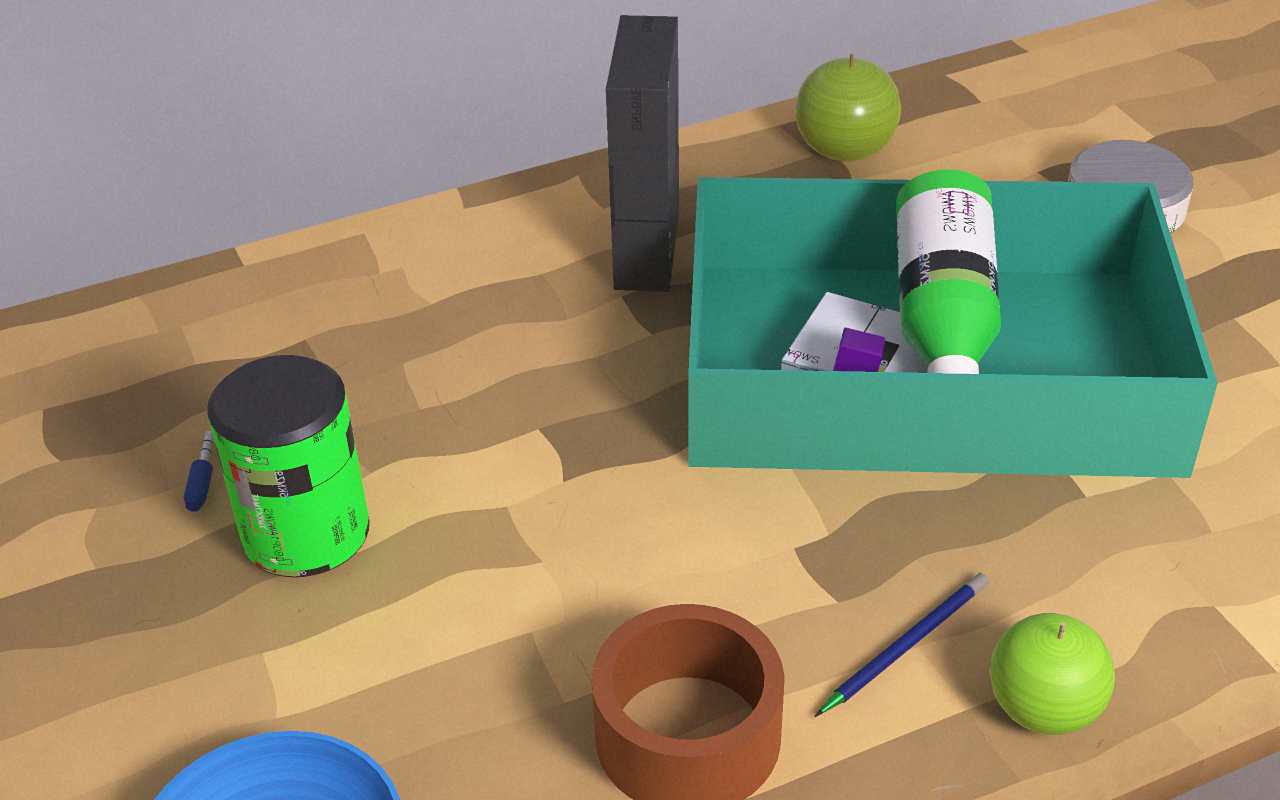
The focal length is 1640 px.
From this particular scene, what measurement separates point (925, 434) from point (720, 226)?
0.232 metres

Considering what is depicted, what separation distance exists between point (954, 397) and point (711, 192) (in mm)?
243

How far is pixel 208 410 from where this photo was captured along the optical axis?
0.883 m

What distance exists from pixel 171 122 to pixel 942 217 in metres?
1.753

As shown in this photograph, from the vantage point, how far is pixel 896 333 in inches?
40.85

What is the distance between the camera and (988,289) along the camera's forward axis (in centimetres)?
98.3

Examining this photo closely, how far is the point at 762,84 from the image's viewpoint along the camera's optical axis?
2526 millimetres

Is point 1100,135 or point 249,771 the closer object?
point 249,771

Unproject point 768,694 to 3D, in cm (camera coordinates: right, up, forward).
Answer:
(6.3, -14.5, 80.6)

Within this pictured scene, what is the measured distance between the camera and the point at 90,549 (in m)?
0.954

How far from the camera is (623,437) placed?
101.6 centimetres

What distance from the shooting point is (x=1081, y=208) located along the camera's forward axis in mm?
1089

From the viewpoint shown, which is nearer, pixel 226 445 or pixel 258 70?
pixel 226 445

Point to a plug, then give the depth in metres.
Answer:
(199, 476), 0.980 metres

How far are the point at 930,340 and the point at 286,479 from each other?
1.258 feet

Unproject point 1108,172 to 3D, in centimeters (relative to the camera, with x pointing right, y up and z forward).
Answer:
(33.1, 16.1, 115.8)

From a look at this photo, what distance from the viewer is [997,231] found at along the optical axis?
3.626 feet
